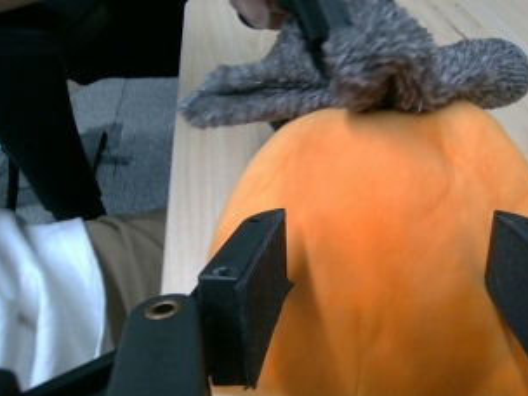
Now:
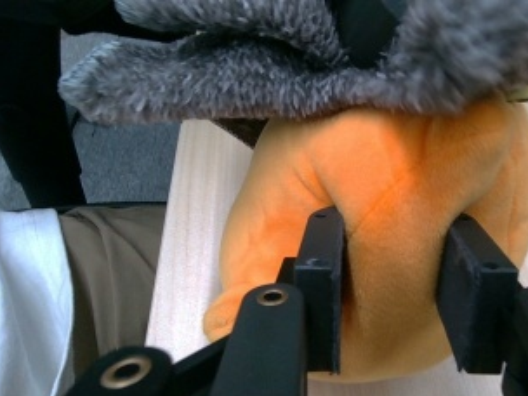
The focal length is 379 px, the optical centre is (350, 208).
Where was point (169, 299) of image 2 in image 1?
[176, 255]
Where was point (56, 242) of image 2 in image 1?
[83, 241]
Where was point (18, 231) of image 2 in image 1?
[51, 237]
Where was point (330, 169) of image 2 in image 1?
moved
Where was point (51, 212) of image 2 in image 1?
[77, 220]
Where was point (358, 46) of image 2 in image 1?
moved
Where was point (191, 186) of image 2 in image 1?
[188, 166]
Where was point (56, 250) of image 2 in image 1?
[84, 247]
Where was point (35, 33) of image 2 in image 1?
[45, 67]
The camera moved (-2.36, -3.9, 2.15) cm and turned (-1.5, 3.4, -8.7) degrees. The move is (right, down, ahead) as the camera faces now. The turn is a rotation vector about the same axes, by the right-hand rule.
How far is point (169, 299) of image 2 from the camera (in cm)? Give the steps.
Same point in image 1: (176, 255)
Lens distortion: small
Without the rotation = (176, 255) rotated by (1.5, -3.4, 8.7) degrees = (144, 217)
Disparity in y = 217 − 299 = -82 px
Pixels from centre = 217 − 208 = 9 px
Depth = (focal length × move down − pixels from centre × move ahead) ÷ disparity = (379 × (-3.9) − 9 × 2.15) ÷ (-82) = (-1478.1 − 19.35) ÷ (-82) = -1497.45 ÷ (-82) = 18.3 cm
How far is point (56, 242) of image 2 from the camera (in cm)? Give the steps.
Same point in image 1: (83, 241)
Lens distortion: small
Without the rotation = (83, 241) rotated by (1.5, -3.4, 8.7) degrees = (47, 188)
Disparity in y = 188 − 242 = -54 px
Pixels from centre = 188 − 208 = -20 px
Depth = (focal length × move down − pixels from centre × move ahead) ÷ disparity = (379 × (-3.9) − (-20) × 2.15) ÷ (-54) = (-1478.1 − (-43)) ÷ (-54) = -1435.1 ÷ (-54) = 26.6 cm
